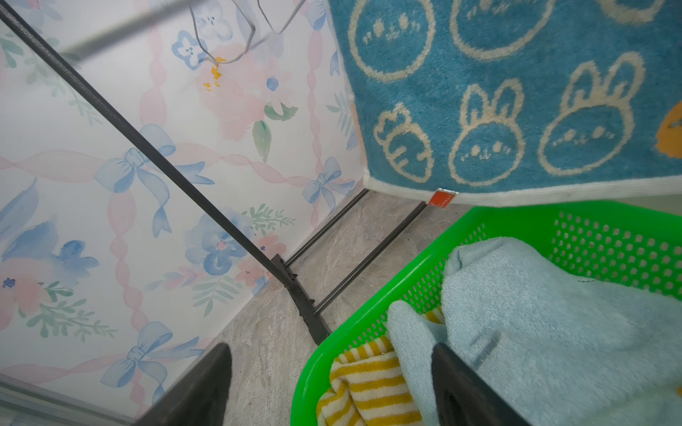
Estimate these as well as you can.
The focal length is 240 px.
In the pointing direction, the distance still to close between the jaws and the yellow-striped towel @ column 368, row 398 is 7.7cm.
To center the yellow-striped towel @ column 368, row 398 on the tool axis, the gripper moves 3.3cm to the right and 17.7cm down.
In the left-right direction, the blue bunny towel @ column 572, row 343 is displaced from the claw by 16.9cm to the right.
The fingertips would draw even with the blue bunny towel @ column 572, row 343 after a forward move of 5.2cm.
